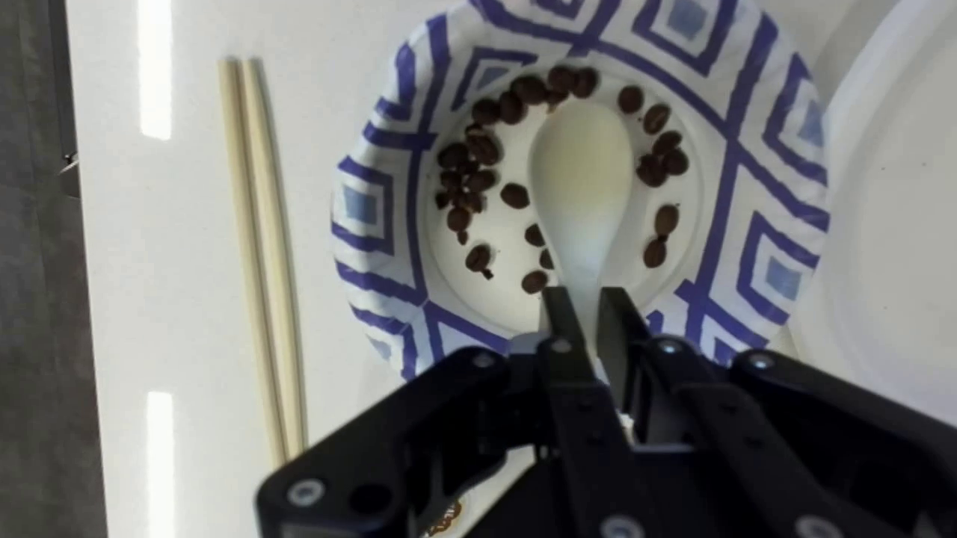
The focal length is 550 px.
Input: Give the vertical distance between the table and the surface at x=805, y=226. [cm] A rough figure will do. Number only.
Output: 4
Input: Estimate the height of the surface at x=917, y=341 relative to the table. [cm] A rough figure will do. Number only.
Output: 0
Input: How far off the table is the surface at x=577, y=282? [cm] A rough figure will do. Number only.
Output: 2
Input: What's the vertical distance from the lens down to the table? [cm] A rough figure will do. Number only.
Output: 19
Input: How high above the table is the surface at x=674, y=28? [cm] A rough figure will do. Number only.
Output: 4
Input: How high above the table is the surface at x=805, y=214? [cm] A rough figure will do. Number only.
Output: 4
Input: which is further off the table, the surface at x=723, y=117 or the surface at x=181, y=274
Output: surface at x=723, y=117
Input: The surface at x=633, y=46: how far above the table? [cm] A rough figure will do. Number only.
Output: 3
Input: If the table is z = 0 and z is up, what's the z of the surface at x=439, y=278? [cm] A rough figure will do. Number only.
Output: 2
